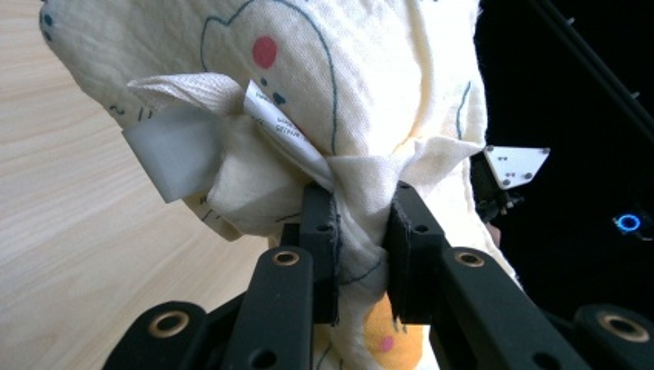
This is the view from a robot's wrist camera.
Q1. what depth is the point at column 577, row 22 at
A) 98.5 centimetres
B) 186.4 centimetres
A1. A)

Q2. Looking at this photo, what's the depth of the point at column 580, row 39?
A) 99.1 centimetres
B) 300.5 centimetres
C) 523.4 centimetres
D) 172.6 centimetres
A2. A)

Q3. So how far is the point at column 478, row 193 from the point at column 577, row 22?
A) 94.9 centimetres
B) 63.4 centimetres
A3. A)

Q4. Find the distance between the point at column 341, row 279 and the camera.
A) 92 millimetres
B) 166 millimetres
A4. A)

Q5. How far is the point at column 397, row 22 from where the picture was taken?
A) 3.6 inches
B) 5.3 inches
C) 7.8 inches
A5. A)

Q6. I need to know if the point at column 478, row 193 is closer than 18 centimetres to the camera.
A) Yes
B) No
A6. B)

